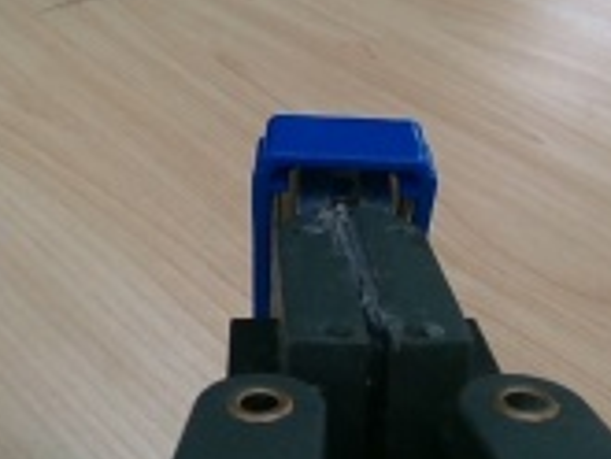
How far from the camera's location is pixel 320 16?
420 millimetres

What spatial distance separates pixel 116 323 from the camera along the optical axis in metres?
0.258

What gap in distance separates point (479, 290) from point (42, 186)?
0.167 m

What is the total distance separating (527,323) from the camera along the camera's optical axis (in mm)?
272

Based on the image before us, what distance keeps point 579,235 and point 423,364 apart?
0.251 meters

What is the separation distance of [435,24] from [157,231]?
20.9cm

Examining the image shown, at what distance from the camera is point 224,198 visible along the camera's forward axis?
309 mm

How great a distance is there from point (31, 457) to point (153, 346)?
0.165 ft

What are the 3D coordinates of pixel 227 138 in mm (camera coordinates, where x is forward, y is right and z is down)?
(337, -33, -38)

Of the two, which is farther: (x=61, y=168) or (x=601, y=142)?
(x=601, y=142)

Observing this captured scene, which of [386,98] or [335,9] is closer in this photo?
[386,98]

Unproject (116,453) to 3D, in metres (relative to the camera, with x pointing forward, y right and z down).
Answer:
(0.224, -0.053, 0.063)

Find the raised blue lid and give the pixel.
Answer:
(346, 142)

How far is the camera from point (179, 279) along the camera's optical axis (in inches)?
10.83

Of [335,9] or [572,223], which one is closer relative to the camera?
[572,223]

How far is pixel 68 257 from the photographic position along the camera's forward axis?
0.279 m

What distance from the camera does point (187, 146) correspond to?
0.330 metres

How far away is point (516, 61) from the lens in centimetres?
40.1
